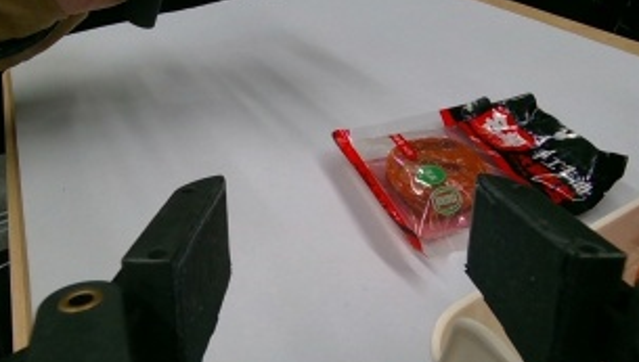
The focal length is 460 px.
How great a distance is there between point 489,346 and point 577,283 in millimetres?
53

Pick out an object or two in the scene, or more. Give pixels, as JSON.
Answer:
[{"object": "packet", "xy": [476, 170]}]

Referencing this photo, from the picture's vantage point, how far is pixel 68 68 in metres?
0.458

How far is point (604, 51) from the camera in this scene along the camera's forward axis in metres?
0.422

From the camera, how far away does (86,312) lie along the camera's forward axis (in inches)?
2.38

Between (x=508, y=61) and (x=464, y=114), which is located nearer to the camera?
(x=464, y=114)

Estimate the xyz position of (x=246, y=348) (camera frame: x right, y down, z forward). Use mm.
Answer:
(-34, 78, 213)

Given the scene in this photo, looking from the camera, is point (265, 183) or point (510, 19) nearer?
point (265, 183)

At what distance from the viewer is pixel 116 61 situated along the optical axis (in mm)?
463

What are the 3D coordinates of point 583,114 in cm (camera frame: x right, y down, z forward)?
(19.9, -5.1, 34.5)

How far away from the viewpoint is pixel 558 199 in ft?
0.870

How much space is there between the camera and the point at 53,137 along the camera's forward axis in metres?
0.364

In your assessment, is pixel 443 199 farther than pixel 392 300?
Yes

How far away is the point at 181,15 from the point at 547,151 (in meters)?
0.450

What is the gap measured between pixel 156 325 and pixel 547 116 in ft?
1.035

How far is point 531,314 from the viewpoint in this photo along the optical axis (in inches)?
3.03

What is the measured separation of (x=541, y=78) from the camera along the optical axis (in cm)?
39.0

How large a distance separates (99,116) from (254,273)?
230 mm
